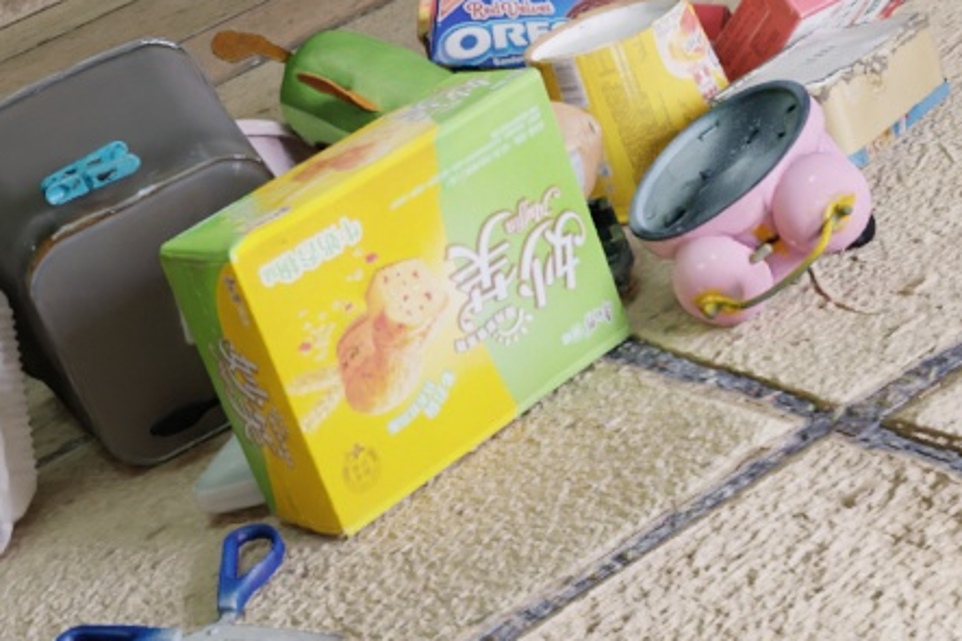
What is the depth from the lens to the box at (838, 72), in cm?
117.8
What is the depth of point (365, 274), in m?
0.96
